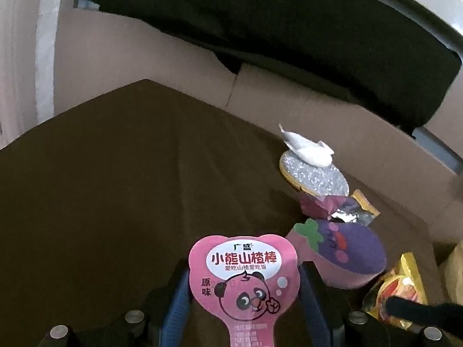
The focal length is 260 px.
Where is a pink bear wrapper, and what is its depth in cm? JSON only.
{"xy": [247, 293], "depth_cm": 10.4}
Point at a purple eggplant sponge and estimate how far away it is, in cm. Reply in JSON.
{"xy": [343, 250], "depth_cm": 22.8}
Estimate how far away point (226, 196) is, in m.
0.274
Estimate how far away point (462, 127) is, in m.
0.302
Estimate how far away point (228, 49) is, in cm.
34.7
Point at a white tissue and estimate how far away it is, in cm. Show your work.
Position in the image: (307, 148)
Opposite edges: (284, 140), (332, 159)
Span in pixels = sqrt((332 - 284)^2 + (159 - 140)^2) = 52 px
True span: about 7.3 cm
Depth = focal length * true span / span in pixels = 260 * 7.3 / 52 = 36.5 cm
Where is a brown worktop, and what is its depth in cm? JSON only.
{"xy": [94, 186], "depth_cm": 21.9}
